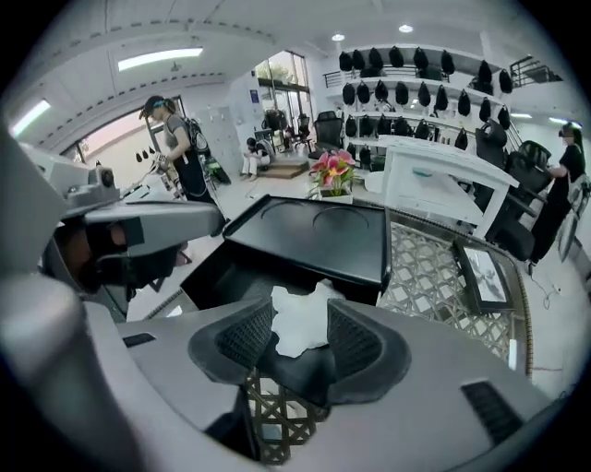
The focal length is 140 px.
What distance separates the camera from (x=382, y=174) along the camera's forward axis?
1.565 m

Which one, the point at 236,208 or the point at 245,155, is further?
the point at 245,155

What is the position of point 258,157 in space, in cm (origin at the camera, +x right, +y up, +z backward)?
(-83.2, 166.5, -285.1)

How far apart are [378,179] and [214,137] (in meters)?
3.666

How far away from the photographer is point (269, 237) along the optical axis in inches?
7.90

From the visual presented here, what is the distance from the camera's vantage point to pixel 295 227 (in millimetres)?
209

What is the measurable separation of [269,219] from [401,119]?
182.9cm

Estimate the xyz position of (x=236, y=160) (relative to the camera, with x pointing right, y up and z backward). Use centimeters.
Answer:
(-161.2, 195.7, -345.7)

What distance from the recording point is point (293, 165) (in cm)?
266.7

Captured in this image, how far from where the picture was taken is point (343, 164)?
0.792 feet

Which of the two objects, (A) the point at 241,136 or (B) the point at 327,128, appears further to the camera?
(A) the point at 241,136

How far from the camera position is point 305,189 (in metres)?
2.093

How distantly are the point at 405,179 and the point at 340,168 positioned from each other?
1.506 ft

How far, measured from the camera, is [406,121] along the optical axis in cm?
102.0

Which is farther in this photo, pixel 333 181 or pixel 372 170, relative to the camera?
pixel 372 170

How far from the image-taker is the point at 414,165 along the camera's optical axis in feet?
1.335

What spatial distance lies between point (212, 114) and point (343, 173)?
4053 millimetres
